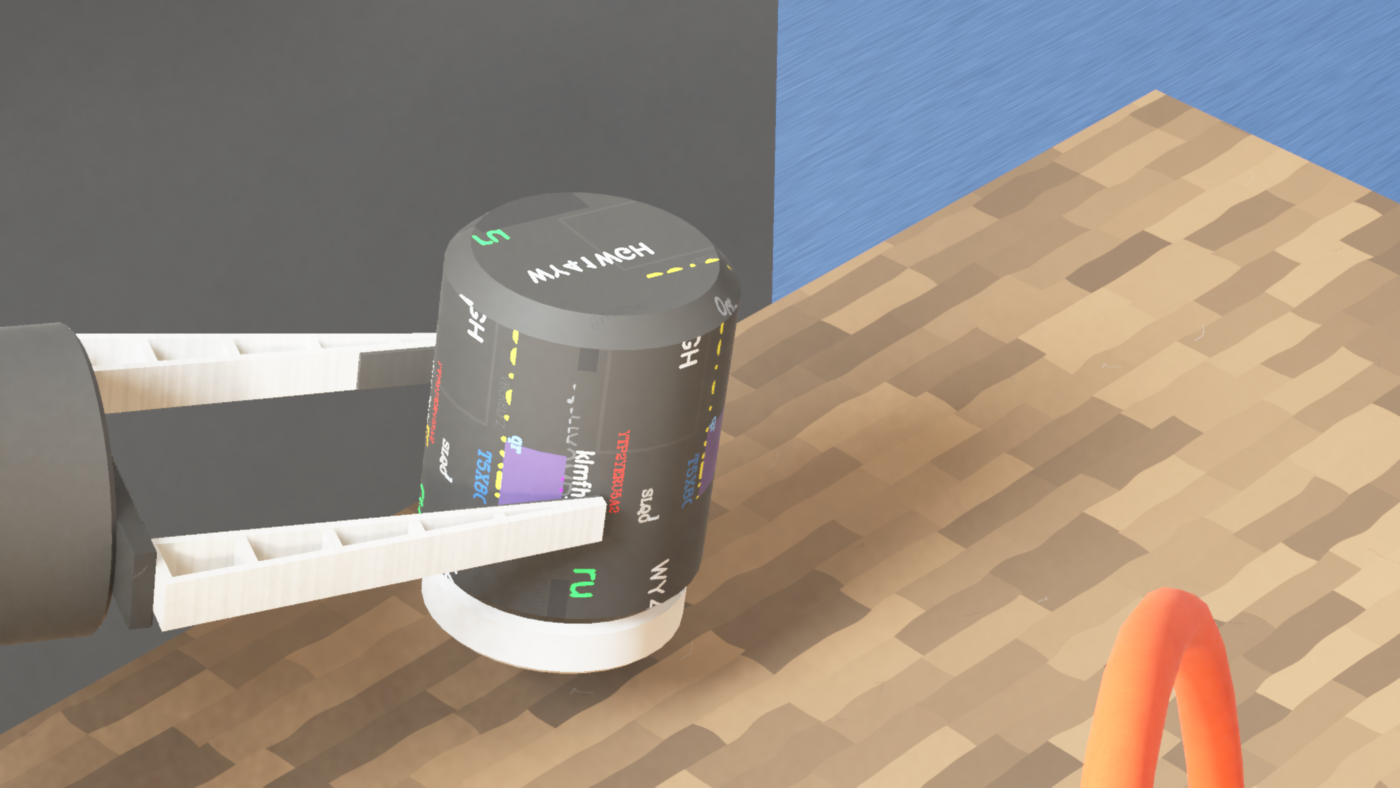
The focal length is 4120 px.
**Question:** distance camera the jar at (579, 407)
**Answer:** 991 mm

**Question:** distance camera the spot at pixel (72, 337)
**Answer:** 974 mm

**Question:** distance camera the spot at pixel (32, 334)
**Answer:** 974 mm

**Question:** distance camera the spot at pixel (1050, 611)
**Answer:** 1110 mm

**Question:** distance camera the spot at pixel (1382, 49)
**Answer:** 2728 mm

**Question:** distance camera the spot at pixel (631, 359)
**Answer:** 986 mm

